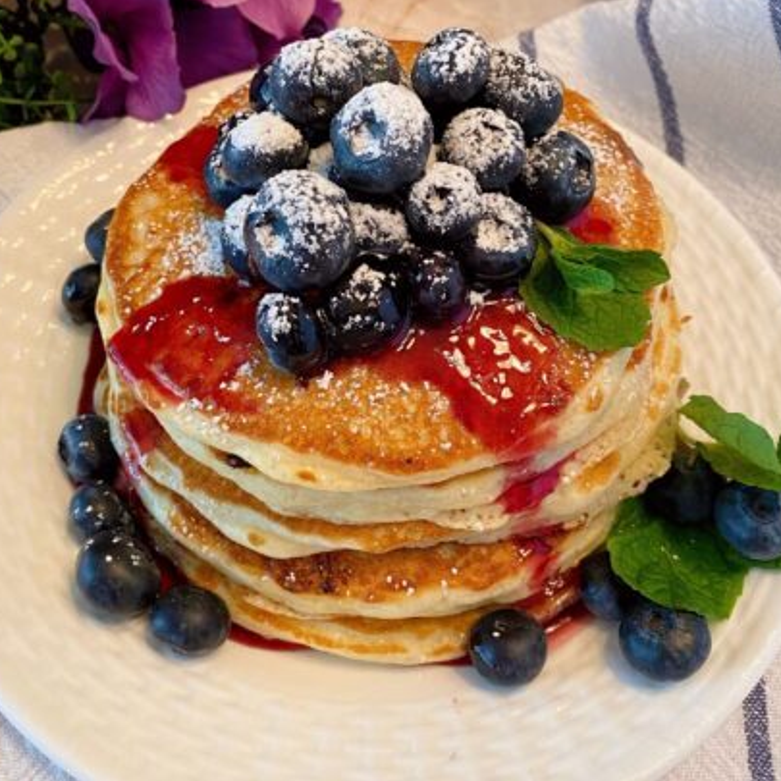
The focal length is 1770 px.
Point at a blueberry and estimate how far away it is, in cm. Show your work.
Pixel: (299, 232)
Edges: (296, 170), (303, 290)
Apparent span = √((303 - 296)² + (290 - 170)²) = 120 px
Real span ≈ 2.1 cm
Depth = focal length × real span / apparent span = 1770 × 2.1 / 120 = 31.0 cm
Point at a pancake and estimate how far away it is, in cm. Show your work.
Pixel: (375, 432)
Edges: (97, 398), (664, 461)
Apparent span = √((664 - 97)² + (461 - 398)²) = 570 px
Real span ≈ 10.7 cm
Depth = focal length × real span / apparent span = 1770 × 10.7 / 570 = 33.2 cm
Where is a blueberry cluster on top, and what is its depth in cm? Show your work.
Pixel: (386, 186)
Edges: (228, 263), (560, 101)
Apparent span = √((560 - 228)² + (263 - 101)²) = 369 px
Real span ≈ 6.7 cm
Depth = focal length × real span / apparent span = 1770 × 6.7 / 369 = 32.1 cm
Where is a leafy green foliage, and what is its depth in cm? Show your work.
Pixel: (591, 290)
Edges: (531, 269), (648, 311)
Apparent span = √((648 - 531)² + (311 - 269)²) = 124 px
Real span ≈ 2.3 cm
Depth = focal length × real span / apparent span = 1770 × 2.3 / 124 = 32.8 cm
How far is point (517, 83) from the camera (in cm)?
33.0
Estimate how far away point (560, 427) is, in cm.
32.1
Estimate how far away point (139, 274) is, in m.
0.34
